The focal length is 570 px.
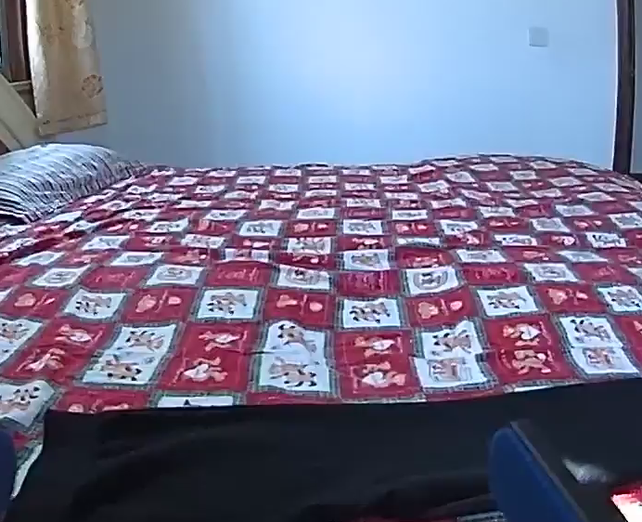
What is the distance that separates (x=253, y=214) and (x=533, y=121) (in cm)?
181.6

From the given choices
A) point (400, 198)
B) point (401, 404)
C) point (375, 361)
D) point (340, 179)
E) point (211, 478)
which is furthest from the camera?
point (340, 179)

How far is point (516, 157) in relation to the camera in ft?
5.607

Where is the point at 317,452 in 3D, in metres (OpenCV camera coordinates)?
(0.000, 0.159, 0.455)

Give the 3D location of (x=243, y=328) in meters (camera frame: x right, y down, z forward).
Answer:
(-0.094, 0.082, 0.687)

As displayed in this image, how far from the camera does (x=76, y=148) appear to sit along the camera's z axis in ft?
4.909

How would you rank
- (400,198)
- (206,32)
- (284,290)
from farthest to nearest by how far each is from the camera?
(206,32)
(400,198)
(284,290)

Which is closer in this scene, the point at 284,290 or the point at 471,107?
the point at 284,290

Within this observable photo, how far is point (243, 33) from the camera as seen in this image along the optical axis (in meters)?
2.359

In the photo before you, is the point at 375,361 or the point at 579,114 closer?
the point at 375,361

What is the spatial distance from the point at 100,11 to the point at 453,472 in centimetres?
252.1

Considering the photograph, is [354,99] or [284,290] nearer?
[284,290]

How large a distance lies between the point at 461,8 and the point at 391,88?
0.499 meters

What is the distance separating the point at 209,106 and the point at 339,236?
5.476 ft

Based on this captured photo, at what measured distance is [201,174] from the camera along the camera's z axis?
159.4cm

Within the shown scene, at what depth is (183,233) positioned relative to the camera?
103.7 cm

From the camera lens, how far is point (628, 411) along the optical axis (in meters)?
0.490

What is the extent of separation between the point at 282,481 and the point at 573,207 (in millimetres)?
1016

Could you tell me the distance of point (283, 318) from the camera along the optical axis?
716 millimetres

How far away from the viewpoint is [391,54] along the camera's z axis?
2391mm

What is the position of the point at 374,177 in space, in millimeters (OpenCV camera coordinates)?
(146, -222, 1517)

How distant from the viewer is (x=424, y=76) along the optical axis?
2.424 m

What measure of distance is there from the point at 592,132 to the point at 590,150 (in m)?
0.086
